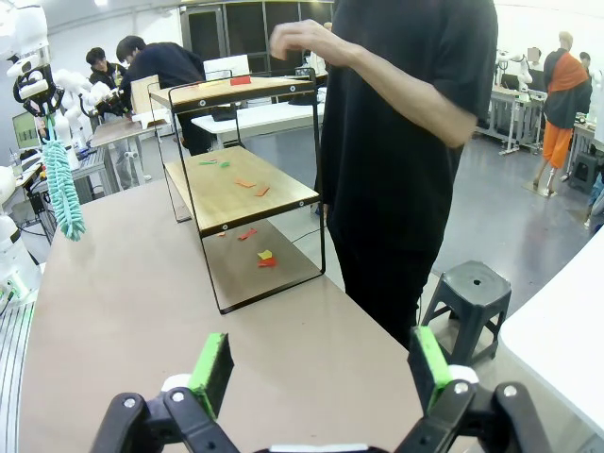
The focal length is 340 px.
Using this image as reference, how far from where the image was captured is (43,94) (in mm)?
648

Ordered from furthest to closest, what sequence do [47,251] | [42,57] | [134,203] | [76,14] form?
[76,14] > [47,251] > [134,203] > [42,57]

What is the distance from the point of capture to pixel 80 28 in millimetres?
4247

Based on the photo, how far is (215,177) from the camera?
660mm

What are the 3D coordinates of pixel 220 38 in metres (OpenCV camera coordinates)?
(-1.697, -4.082, 6.122)

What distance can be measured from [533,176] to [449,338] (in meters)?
2.648

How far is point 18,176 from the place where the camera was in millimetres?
1860

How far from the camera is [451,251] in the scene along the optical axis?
6.755 feet

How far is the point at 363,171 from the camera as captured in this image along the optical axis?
2.077ft

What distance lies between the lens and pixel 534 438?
0.212ft

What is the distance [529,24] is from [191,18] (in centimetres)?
620.3

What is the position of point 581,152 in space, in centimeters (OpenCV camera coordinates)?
(287.2, -84.7, 257.1)

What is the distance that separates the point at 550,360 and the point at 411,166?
407 millimetres

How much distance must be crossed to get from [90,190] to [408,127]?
251.2 centimetres

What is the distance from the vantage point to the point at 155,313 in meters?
0.564

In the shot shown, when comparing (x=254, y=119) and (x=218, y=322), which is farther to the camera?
(x=254, y=119)

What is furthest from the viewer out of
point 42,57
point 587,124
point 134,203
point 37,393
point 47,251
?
point 587,124

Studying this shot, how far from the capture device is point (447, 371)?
101 mm

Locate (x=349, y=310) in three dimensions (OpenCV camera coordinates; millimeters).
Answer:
(78, 124, 544)

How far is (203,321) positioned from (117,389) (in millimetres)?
187

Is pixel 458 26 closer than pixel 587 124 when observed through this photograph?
Yes

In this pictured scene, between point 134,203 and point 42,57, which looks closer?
point 42,57

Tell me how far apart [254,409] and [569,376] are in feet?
1.512
